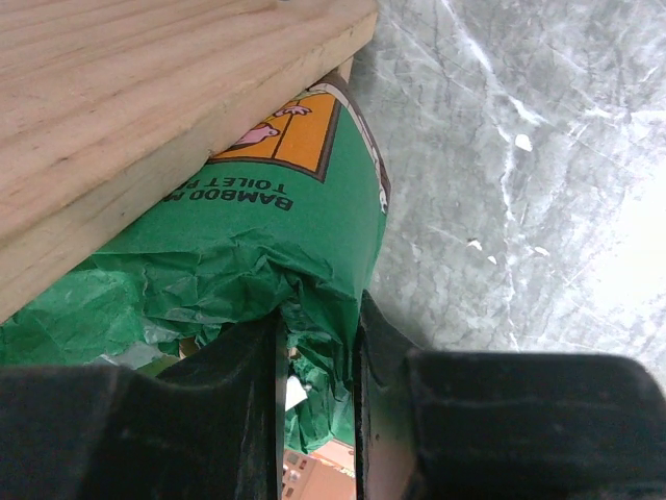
How far is the spot at pixel (28, 214) from me, looking through this camera (metres)?
=> Approximately 0.080 m.
how much deeper in the frame is the green roll at (260, 229) than the spot at pixel (262, 483)
In metres, please.
=> by 0.020 m
depth of the spot at pixel (535, 147) relative to the spot at pixel (559, 56), how much more
In metres, please.
=> Roughly 0.030 m.
I'd like the distance from the camera to the spot at pixel (518, 186). In metres, please.
=> Maybe 0.243 m.
the camera and the spot at pixel (296, 395) more than 0.2 m apart?
=> no
How far from the camera would you say the spot at pixel (392, 228) is (metres)?
=> 0.299 m or so.
